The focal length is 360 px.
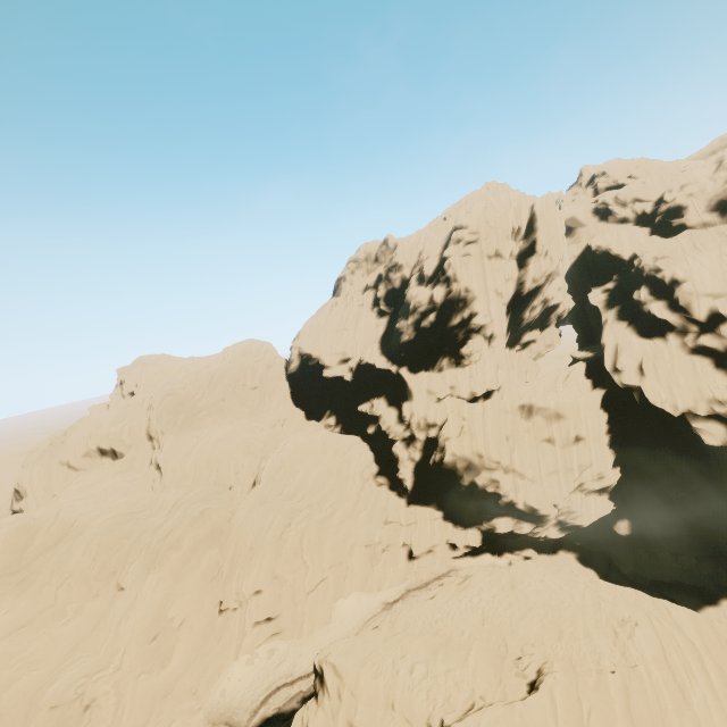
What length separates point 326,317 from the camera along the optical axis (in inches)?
2329

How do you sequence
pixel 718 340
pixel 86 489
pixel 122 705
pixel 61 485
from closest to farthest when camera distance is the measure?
pixel 122 705 < pixel 718 340 < pixel 86 489 < pixel 61 485

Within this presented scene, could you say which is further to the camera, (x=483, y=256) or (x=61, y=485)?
(x=61, y=485)

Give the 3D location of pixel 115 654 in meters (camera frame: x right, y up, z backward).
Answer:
(-19.17, -22.51, -28.08)

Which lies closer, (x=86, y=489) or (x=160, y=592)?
(x=160, y=592)

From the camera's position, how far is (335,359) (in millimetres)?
53812

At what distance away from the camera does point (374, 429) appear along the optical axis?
48000 millimetres

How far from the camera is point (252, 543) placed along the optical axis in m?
35.3

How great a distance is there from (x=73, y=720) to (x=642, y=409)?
55070mm

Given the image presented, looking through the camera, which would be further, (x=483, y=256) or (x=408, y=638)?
(x=483, y=256)

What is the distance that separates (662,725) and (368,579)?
26.2 meters

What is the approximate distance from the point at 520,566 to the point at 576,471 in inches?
555

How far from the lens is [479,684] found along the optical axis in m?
16.4

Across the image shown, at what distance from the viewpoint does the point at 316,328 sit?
189 ft

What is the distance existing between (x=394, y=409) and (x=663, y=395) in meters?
27.5

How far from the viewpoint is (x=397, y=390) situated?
153ft

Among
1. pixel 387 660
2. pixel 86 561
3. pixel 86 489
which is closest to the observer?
pixel 387 660

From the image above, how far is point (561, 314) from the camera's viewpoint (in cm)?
5050

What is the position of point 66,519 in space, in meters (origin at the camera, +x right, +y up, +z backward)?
(-28.07, -14.76, -34.34)

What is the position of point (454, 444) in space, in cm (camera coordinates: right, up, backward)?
(941, -836, -3741)

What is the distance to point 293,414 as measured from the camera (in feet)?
190

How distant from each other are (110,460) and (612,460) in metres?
61.2

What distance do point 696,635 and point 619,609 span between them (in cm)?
408
